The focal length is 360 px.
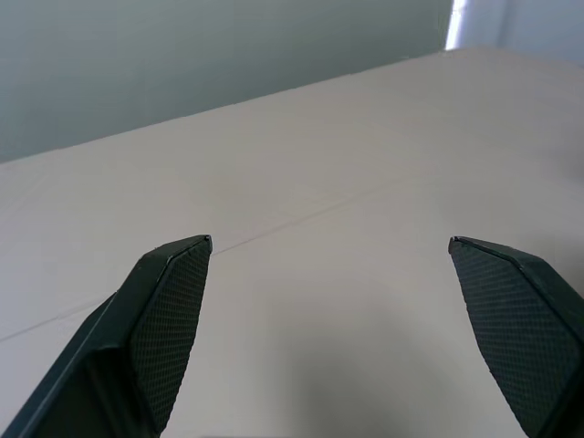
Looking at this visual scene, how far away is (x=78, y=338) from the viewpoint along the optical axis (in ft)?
0.194

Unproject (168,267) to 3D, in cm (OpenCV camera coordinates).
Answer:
(-2.5, 1.0, 7.3)

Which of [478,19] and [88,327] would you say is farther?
[478,19]

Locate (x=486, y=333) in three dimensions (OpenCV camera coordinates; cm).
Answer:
(4.5, 2.7, 8.3)

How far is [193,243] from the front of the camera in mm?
90

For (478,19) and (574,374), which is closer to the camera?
(574,374)

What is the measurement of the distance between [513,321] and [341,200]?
1.210ft

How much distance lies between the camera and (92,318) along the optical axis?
6.3cm

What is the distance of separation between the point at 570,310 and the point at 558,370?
1.0cm

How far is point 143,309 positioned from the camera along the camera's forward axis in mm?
63

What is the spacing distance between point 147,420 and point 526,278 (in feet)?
0.253

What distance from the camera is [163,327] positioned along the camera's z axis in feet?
0.225

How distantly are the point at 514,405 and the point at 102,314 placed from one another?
0.270ft

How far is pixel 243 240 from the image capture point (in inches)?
15.59

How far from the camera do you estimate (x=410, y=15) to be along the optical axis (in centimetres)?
90.3

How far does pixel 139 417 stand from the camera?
6.4cm

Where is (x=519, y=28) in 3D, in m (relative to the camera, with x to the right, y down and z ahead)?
(0.582, -0.492, 0.907)

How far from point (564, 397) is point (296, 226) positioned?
35.0 cm

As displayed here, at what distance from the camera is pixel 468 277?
0.092 m

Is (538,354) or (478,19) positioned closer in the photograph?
(538,354)

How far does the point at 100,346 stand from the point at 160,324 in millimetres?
12
